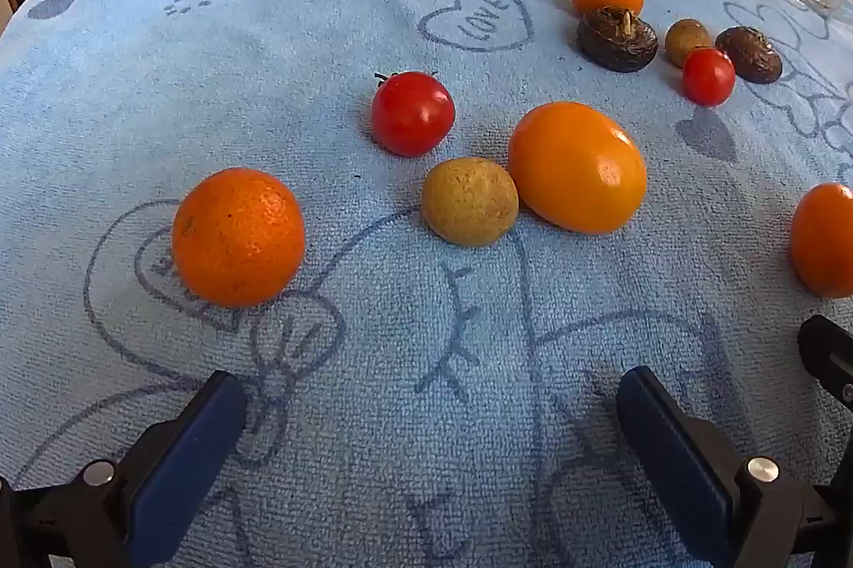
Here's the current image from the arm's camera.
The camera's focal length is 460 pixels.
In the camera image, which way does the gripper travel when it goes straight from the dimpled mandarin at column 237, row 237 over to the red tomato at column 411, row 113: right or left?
right

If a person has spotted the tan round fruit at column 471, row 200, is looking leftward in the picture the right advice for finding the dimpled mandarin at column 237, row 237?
yes

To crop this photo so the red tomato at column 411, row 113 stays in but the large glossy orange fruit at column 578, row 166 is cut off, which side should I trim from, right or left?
right

